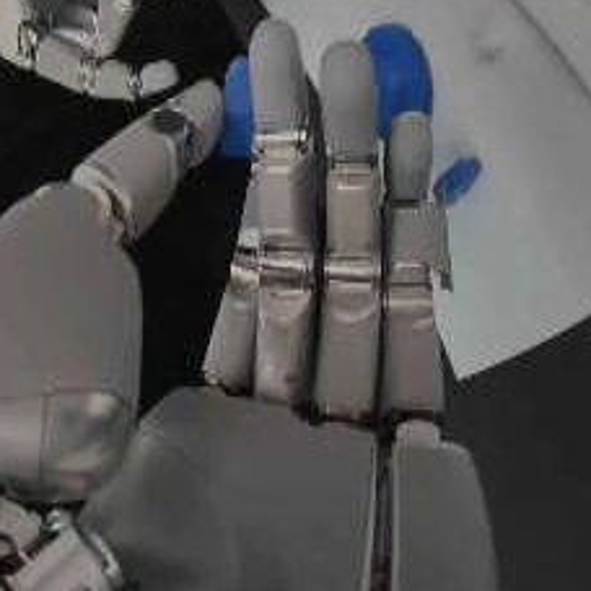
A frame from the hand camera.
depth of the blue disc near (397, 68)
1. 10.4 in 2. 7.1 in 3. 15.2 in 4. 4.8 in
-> 2
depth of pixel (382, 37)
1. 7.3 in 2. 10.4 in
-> 1
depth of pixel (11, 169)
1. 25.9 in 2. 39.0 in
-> 1
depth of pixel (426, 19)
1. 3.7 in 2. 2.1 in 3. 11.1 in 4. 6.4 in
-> 4
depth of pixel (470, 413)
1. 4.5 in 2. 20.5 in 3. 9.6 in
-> 3
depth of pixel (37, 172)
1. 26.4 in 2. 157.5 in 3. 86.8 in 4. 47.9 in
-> 1
